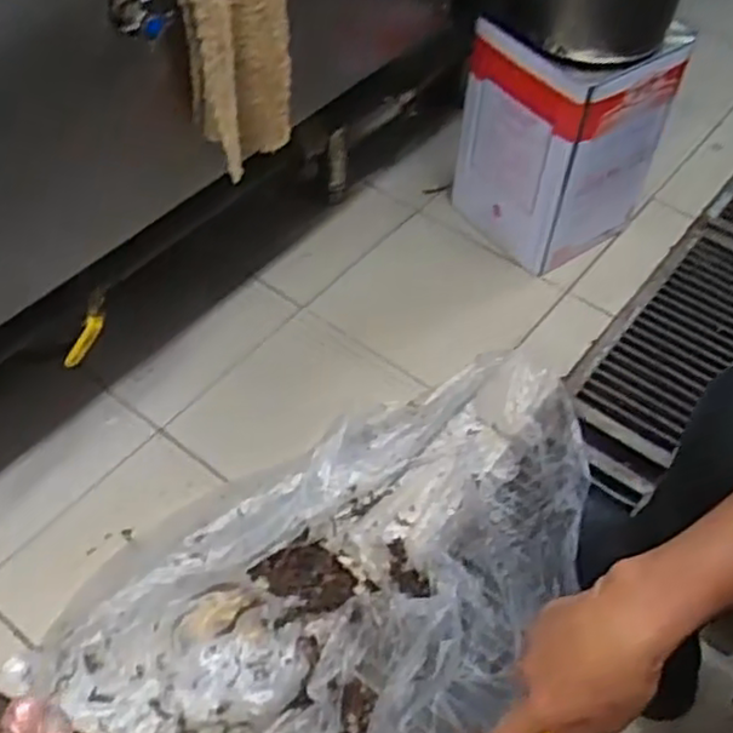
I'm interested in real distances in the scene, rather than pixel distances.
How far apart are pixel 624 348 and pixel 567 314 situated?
0.341 feet

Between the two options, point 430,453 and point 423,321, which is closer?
point 430,453

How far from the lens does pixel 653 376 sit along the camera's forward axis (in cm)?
126.8

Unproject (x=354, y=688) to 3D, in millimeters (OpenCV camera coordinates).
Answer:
(-14, 369, 957)

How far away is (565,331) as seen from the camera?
128.6 cm

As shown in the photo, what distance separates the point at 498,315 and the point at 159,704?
0.795 meters

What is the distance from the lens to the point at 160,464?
114.1 cm

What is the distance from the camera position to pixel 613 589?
0.519 m

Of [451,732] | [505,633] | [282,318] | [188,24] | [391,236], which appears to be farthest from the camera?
[391,236]

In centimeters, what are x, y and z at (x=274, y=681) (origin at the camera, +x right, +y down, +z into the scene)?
(-10.2, 34.9, 92.7)

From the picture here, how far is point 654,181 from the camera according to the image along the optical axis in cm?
147.0

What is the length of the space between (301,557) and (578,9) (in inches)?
30.34

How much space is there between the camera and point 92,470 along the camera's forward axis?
1146 mm

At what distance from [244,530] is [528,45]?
75.5 cm

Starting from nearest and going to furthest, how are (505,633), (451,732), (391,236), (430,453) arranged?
(451,732) → (505,633) → (430,453) → (391,236)

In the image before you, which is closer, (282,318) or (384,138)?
(282,318)

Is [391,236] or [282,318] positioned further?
[391,236]

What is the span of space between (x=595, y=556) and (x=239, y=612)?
0.432m

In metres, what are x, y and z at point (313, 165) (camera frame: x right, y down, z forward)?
(-0.084, -0.316, 1.323)

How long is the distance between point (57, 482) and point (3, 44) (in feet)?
2.138

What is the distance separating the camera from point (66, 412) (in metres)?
1.194

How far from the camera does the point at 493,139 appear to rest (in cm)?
130.7

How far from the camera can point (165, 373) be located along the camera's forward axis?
122.4 centimetres
